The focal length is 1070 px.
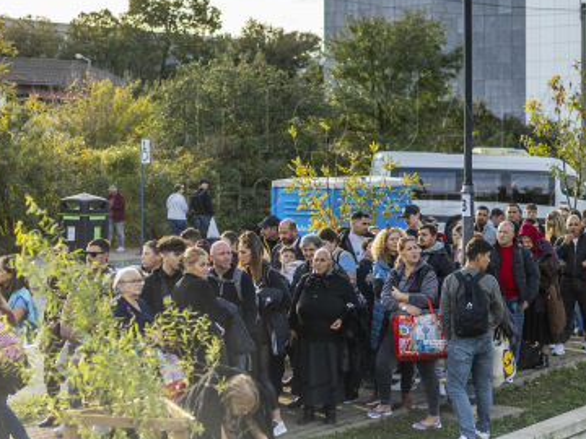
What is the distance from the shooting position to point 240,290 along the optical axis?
29.6 ft

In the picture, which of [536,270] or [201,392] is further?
[536,270]

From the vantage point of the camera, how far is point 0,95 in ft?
67.9

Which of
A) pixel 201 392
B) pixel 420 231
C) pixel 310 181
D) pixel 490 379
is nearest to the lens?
pixel 201 392

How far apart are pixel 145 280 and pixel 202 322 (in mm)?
3651

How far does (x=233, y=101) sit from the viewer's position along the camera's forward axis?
3430 centimetres

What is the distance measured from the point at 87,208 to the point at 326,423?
14.8 metres

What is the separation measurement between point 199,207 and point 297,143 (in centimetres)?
626

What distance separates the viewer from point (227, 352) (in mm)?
8445

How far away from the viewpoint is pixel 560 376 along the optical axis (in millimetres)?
11921

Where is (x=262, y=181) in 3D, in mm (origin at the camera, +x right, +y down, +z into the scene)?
(-928, -1211, 33851)

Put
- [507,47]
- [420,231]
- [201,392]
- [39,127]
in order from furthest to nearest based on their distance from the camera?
[507,47] > [39,127] > [420,231] > [201,392]

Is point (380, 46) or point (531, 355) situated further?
point (380, 46)

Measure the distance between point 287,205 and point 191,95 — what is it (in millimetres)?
7346

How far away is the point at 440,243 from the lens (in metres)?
11.3

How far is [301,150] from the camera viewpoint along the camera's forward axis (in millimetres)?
34190

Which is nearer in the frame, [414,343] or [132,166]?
[414,343]

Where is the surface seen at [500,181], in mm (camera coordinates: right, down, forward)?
(5635, -1033, 28865)

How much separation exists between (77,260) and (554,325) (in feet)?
27.2

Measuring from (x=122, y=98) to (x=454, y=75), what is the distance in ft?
52.1

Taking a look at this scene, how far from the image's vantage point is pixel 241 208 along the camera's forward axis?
33742mm

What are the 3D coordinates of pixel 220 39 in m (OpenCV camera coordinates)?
(-4.63, -11.56, 68.88)

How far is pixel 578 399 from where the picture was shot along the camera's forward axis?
1076cm
